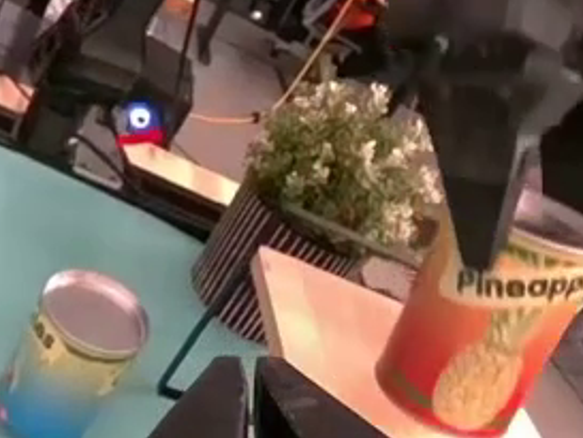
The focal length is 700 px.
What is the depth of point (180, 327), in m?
0.601
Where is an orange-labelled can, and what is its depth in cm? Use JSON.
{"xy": [483, 321], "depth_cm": 31.7}
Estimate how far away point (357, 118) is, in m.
0.567
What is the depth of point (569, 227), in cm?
30.4
